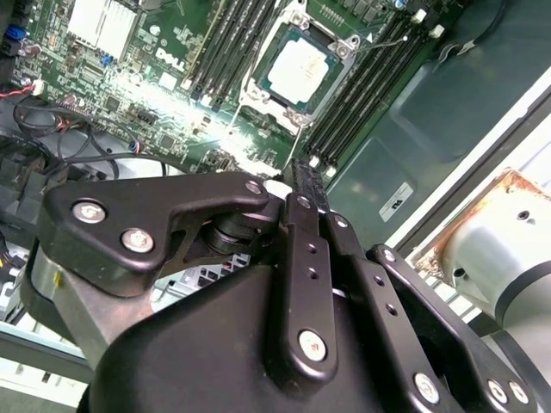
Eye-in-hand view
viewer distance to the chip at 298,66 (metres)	0.296
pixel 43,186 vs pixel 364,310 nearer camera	pixel 364,310
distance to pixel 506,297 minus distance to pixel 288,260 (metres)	0.248
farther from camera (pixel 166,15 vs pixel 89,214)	pixel 166,15
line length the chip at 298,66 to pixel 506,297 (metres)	0.302
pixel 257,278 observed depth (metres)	0.087
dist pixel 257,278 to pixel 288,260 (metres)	0.009
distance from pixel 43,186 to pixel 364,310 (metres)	0.283
